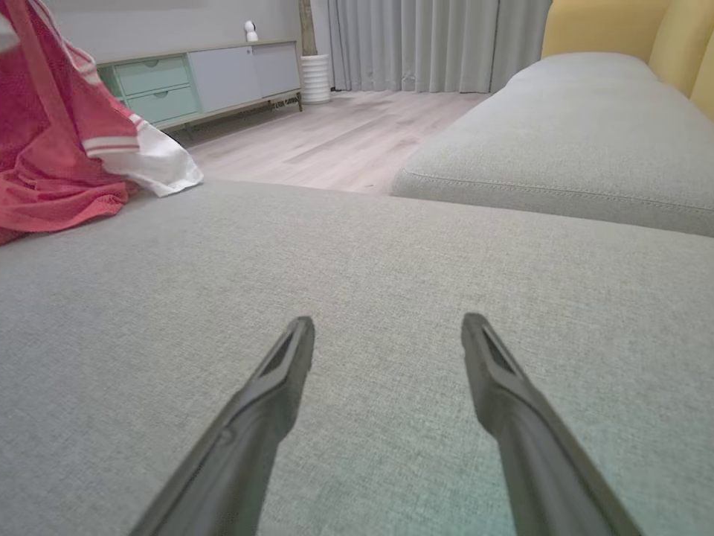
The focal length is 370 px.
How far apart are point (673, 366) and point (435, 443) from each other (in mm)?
124

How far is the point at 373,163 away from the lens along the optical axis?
5.921 ft

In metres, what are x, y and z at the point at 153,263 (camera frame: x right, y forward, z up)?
(-0.160, 0.302, 0.003)

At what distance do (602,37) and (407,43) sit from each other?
1.864 meters

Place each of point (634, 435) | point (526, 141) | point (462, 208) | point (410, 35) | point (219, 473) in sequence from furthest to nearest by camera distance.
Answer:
point (410, 35) > point (526, 141) > point (462, 208) > point (634, 435) > point (219, 473)

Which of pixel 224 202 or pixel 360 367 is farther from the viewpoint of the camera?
pixel 224 202

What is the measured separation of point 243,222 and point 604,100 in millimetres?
872

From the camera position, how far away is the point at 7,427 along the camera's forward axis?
18.5 cm

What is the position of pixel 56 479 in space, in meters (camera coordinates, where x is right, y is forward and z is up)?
(-0.132, 0.158, -0.092)

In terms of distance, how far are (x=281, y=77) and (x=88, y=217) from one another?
9.403 feet

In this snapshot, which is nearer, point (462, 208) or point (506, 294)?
point (506, 294)

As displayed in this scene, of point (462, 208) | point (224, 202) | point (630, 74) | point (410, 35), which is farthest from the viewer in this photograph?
point (410, 35)

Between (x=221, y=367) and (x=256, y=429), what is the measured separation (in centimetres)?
13.3

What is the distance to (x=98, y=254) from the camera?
330 mm

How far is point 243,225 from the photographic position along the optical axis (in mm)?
349

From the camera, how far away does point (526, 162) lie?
54.3 centimetres

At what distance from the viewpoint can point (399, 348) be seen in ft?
0.621

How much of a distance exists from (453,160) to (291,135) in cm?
205.5

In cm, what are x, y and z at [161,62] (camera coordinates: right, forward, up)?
(-104.8, 210.4, 109.7)

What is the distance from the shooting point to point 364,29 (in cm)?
367.6

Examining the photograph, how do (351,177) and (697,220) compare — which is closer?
(697,220)

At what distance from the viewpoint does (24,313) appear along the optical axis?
26.7 cm

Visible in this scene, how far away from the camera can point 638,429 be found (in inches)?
5.41
